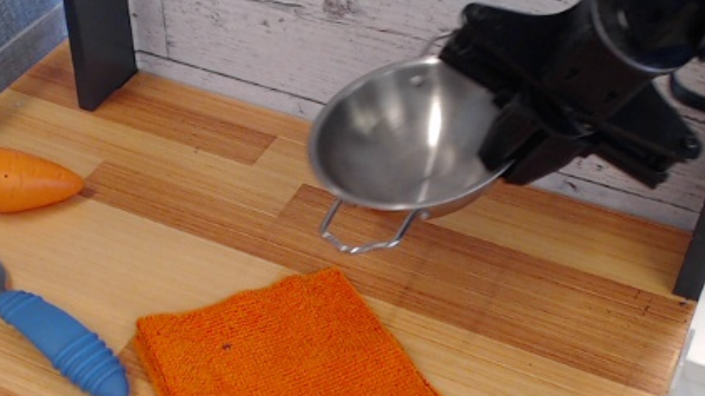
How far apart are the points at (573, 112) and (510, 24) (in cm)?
4.1
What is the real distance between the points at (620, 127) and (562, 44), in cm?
3.8
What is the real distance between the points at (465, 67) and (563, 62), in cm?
4.7
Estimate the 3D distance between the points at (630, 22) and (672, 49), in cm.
1.7
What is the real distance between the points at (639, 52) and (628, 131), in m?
0.052
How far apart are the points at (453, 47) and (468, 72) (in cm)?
1.3
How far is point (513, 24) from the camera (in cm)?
37.8
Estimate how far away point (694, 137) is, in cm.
38.4
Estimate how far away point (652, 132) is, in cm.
37.9
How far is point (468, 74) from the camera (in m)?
0.398
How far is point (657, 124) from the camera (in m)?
0.381
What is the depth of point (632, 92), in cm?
35.5
